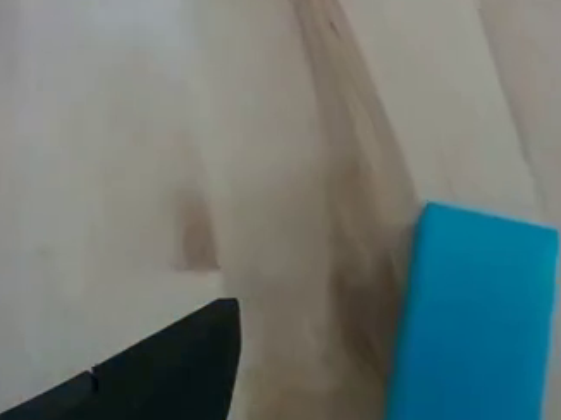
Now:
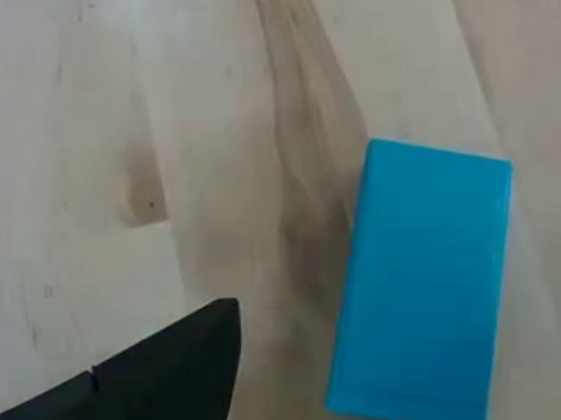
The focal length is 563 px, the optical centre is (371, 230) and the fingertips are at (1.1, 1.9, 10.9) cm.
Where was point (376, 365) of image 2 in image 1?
out of view
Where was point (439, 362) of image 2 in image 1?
out of view
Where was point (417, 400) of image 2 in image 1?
out of view
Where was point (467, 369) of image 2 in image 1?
out of view
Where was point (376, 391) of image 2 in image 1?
out of view
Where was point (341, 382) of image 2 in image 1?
out of view
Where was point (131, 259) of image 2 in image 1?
[180, 303]
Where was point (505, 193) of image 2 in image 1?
[551, 260]
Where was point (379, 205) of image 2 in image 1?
[433, 265]
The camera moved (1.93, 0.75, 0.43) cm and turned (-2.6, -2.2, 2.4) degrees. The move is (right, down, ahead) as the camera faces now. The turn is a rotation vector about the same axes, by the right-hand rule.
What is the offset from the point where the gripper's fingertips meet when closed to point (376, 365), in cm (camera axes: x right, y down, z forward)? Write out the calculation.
Match in image 1: out of view, so can't triangulate
Depth by eye ~ 12.6 cm
Right of the camera = (x - centre x) * depth / focal length = (376 - 371) * 12.6 / 563 = 0.1 cm
Down from the camera = (y - centre y) * depth / focal length = (365 - 230) * 12.6 / 563 = 3.0 cm
Offset = (right, down, depth) - fingertips = (0.1, 3.0, 12.6) - (1.1, 1.9, 10.9) = (-1.0, 1.1, 1.7) cm
Between the fingers? maybe
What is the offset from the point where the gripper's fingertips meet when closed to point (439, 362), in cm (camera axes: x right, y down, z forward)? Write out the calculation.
Match in image 1: out of view, so can't triangulate
Depth by eye ~ 12.6 cm
Right of the camera = (x - centre x) * depth / focal length = (439 - 371) * 12.6 / 563 = 1.5 cm
Down from the camera = (y - centre y) * depth / focal length = (362 - 230) * 12.6 / 563 = 3.0 cm
Offset = (right, down, depth) - fingertips = (1.5, 3.0, 12.6) - (1.1, 1.9, 10.9) = (0.4, 1.1, 1.7) cm
Between the fingers? maybe
